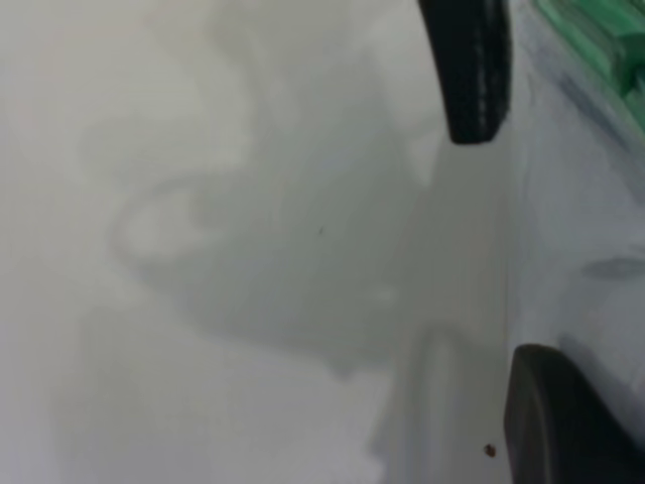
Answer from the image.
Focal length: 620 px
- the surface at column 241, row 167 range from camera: 29.3 centimetres
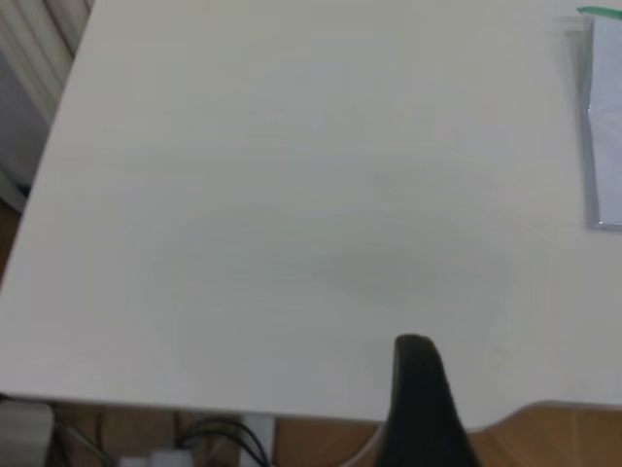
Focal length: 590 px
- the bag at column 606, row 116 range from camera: 55.4 centimetres
